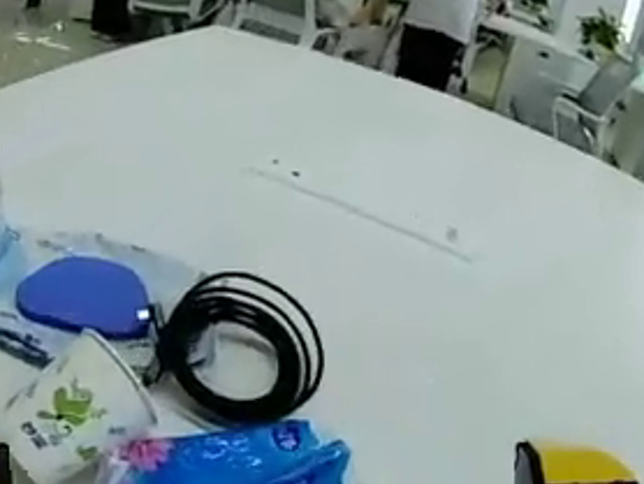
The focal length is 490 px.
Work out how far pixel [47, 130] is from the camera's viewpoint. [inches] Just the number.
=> 22.2
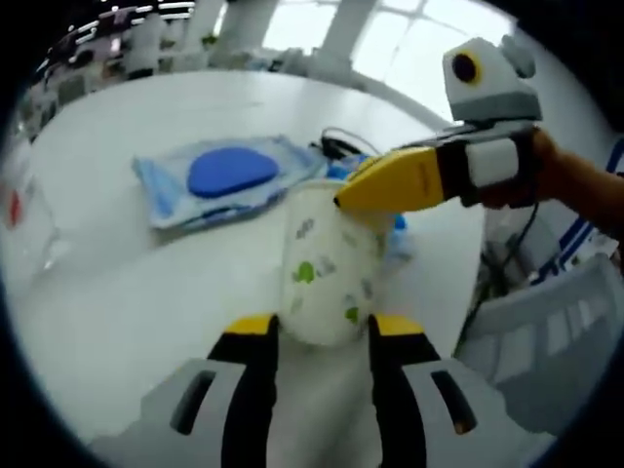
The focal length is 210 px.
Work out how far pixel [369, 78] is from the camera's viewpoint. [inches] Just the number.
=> 82.5
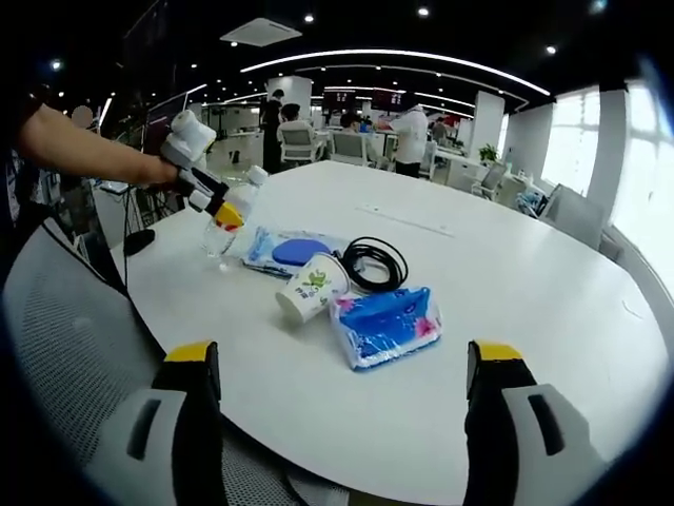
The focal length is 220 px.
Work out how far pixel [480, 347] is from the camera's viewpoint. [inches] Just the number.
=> 3.3
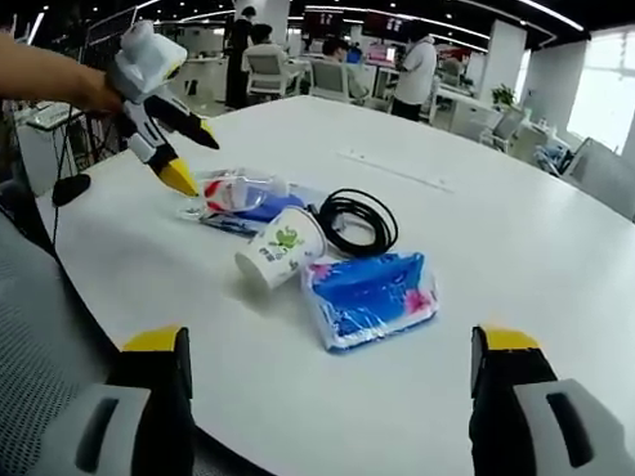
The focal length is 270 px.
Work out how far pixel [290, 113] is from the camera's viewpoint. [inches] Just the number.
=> 34.6
